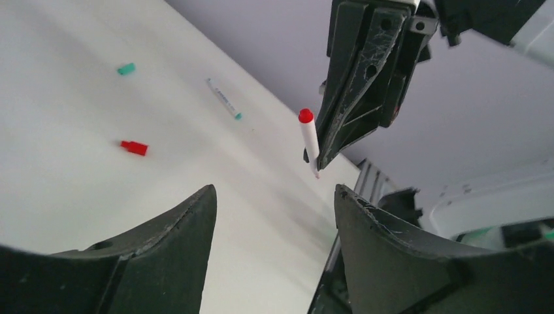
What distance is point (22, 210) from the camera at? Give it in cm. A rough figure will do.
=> About 28 cm.
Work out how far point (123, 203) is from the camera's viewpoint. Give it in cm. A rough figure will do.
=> About 33 cm.
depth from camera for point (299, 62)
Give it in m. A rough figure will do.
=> About 0.69 m.
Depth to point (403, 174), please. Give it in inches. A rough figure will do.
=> About 28 in.
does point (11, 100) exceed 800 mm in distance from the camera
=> No.
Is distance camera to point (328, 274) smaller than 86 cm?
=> Yes.
